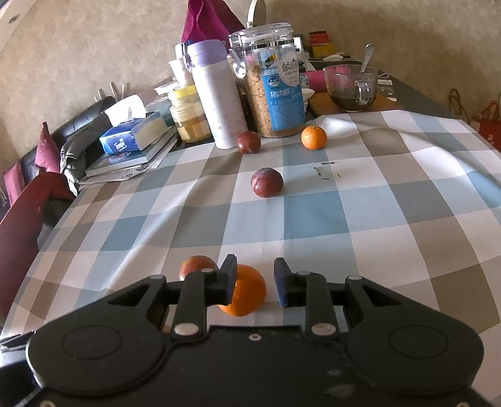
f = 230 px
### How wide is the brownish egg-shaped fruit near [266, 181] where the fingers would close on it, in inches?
roughly 1.4 in

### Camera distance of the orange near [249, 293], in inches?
roughly 6.1 in

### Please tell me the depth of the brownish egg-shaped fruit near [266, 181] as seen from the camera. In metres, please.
roughly 0.254 m

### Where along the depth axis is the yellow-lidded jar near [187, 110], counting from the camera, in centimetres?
roughly 41.1 cm

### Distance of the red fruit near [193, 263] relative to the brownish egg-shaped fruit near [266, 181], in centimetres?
roughly 11.9 cm

